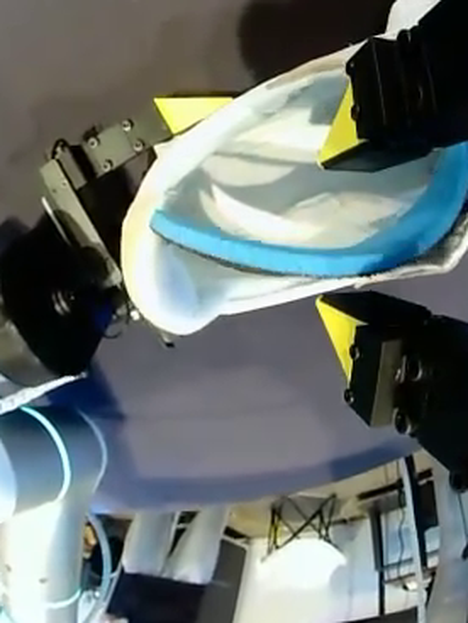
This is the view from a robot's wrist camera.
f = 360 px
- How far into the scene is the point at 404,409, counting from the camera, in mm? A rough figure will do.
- 80 millimeters
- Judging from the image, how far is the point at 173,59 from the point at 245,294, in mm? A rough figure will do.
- 139 millimeters
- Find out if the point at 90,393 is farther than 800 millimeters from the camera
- No
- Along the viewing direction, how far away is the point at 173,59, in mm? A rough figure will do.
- 163 millimeters
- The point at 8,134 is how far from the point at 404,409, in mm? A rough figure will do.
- 274 millimeters
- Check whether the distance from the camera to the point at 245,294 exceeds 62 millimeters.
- Yes
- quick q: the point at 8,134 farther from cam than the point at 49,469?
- No
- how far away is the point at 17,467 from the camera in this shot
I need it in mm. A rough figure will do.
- 215 millimeters
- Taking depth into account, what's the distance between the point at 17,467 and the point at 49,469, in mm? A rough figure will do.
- 38 millimeters
